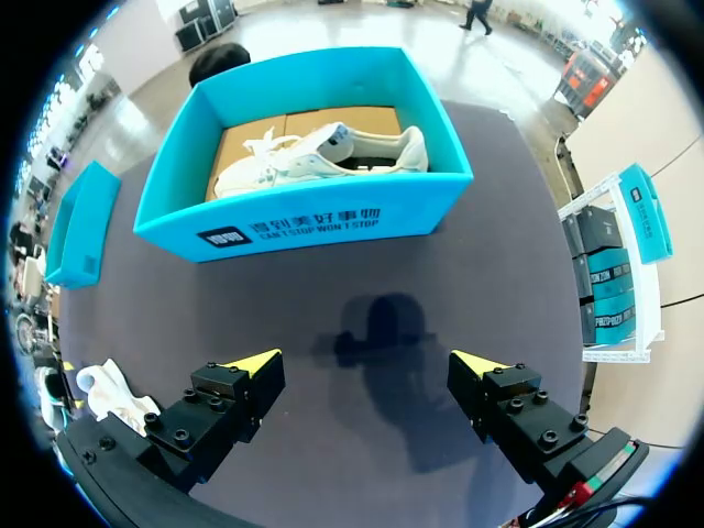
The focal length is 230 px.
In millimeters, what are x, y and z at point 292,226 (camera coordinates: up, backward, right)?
(48, -237, -81)

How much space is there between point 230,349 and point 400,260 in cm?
27.2

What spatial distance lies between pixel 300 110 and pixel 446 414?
1.862 feet

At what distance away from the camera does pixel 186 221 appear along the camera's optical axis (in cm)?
17.6

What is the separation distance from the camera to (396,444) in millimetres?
254

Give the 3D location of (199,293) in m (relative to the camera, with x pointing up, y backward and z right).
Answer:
(-0.034, -0.286, -0.257)

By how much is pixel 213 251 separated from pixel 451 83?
2.412m

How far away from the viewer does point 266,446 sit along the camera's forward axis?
0.242 meters

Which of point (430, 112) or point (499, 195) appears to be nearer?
point (430, 112)

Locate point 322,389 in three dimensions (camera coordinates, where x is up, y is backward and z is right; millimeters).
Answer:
(-155, -269, -58)

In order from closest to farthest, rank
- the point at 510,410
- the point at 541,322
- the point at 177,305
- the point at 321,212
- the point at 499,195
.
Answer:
the point at 510,410
the point at 321,212
the point at 177,305
the point at 541,322
the point at 499,195

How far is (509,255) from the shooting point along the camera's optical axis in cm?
32.2

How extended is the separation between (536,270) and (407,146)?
0.975 feet

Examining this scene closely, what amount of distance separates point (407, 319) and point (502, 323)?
0.490 ft

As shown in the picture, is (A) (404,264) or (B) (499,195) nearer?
(A) (404,264)

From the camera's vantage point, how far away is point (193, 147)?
25.9cm

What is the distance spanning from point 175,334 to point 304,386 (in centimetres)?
23.3

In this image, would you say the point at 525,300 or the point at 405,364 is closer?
the point at 405,364

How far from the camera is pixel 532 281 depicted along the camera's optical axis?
1.034ft

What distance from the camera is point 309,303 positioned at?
0.293 metres

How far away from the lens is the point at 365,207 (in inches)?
8.74

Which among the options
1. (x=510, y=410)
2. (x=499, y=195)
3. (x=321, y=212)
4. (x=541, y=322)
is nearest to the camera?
(x=510, y=410)

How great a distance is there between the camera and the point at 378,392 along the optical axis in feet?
0.892
